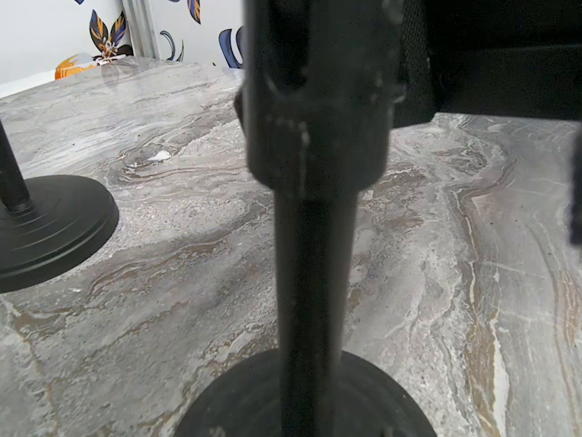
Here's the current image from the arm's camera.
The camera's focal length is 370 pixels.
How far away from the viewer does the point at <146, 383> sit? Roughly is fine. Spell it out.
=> One hundred seventy-four millimetres
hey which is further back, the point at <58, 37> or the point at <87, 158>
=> The point at <58, 37>
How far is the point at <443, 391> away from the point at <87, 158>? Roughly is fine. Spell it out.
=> Three hundred fifty-five millimetres
